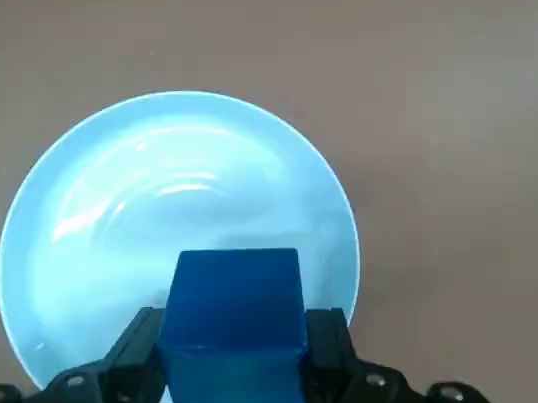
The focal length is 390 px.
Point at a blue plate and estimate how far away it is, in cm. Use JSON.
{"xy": [142, 208], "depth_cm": 21.3}
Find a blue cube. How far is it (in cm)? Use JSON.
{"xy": [236, 316], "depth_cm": 12.3}
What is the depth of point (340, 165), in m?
0.24
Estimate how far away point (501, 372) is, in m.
0.27
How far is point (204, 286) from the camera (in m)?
0.13
